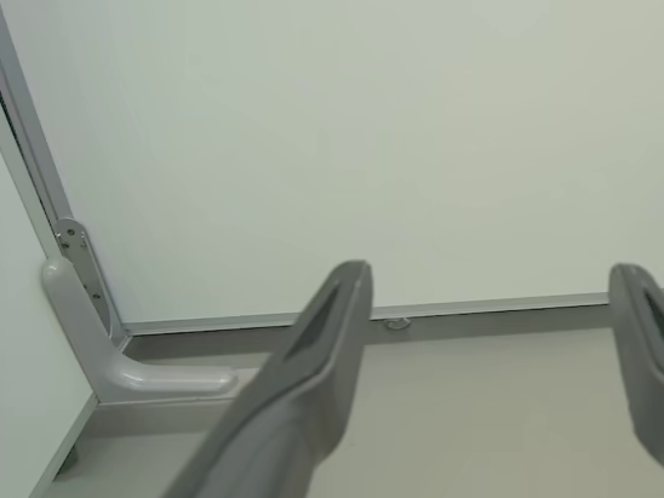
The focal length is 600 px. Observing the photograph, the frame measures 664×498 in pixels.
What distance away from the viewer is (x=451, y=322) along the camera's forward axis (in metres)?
0.90

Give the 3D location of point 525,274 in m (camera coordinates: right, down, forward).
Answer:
(0.259, 0.035, 0.771)

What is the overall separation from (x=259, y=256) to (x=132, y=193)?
0.16 metres

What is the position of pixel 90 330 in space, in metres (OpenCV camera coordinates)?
(-0.255, 0.088, 0.712)

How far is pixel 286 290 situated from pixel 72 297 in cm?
24.6

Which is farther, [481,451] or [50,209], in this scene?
[50,209]

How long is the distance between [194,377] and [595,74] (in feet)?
1.92

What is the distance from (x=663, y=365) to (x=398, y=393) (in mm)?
732

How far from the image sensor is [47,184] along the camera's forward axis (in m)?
0.75

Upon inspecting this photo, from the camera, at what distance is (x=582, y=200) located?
27.88 inches

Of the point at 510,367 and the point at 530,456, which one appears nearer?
the point at 530,456

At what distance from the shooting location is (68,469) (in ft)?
2.54

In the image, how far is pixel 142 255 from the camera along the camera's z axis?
81.0 cm

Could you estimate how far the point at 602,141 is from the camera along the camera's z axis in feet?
2.19

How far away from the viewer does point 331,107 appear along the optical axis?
686 mm

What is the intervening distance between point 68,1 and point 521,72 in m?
0.47

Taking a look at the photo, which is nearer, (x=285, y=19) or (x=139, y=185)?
(x=285, y=19)

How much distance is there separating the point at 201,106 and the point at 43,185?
20.5 centimetres

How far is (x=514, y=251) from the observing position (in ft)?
2.48

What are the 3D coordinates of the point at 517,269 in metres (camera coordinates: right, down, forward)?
(0.249, 0.028, 0.770)

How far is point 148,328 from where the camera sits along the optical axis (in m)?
0.87
